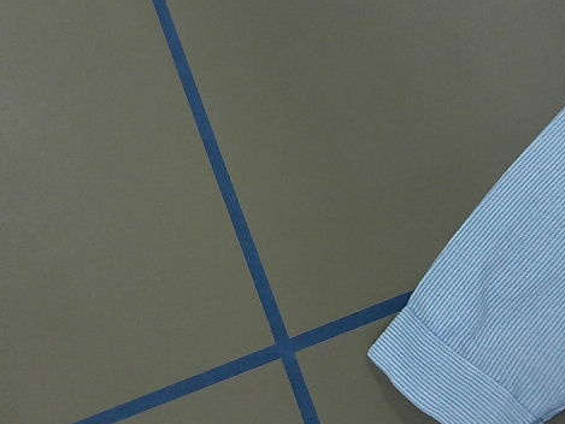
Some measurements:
range to point column 536, row 27: 15.8 inches.
range to point column 446, row 129: 15.8 inches.
range to point column 281, row 414: 15.3 inches.
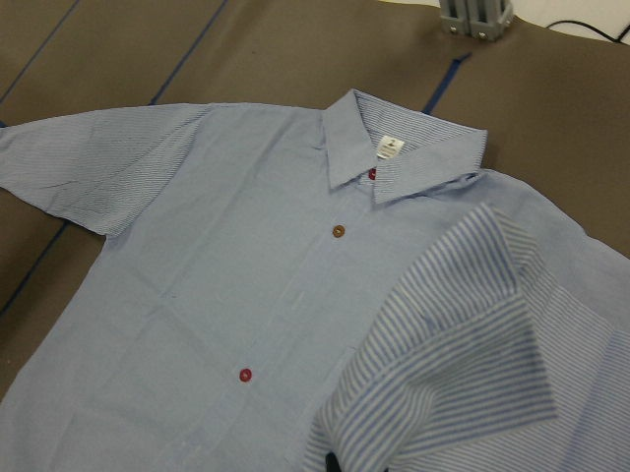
range to point column 357, row 92: 20.6 inches.
range to point column 565, row 317: 13.3 inches.
range to point column 295, row 293: 17.9 inches.
